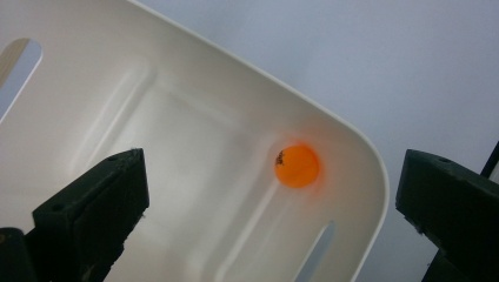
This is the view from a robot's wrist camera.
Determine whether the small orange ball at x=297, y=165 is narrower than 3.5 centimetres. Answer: No
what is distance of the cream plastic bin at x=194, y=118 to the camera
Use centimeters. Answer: 28.0 centimetres
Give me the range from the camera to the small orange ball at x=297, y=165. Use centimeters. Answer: 26.3 centimetres
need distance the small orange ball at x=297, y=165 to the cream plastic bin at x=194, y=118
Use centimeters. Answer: 12.1 centimetres
